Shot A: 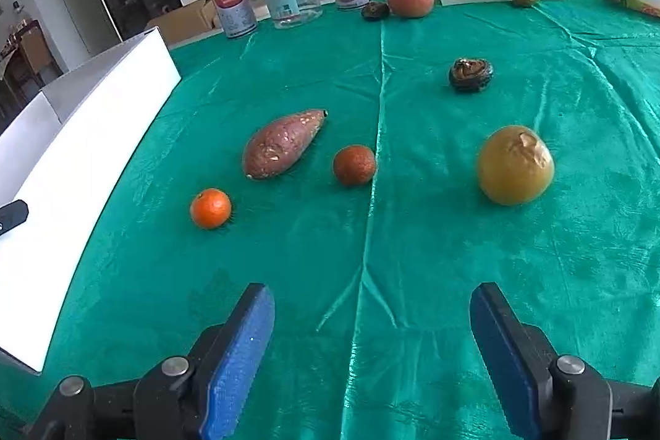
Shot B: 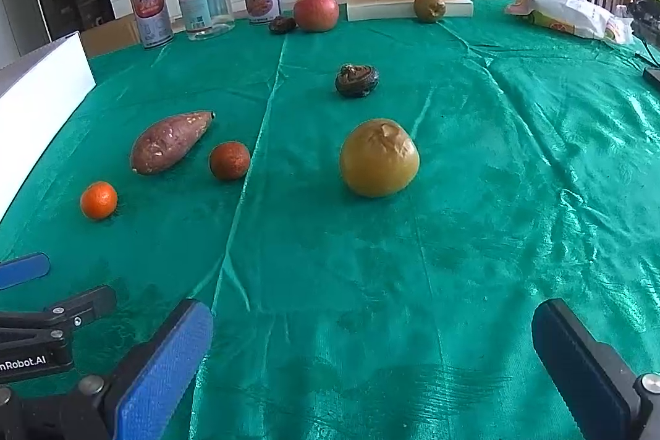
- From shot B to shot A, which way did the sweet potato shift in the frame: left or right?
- Right.
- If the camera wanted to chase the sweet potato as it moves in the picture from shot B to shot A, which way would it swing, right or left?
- Right.
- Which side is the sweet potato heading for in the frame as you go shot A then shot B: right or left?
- Left.
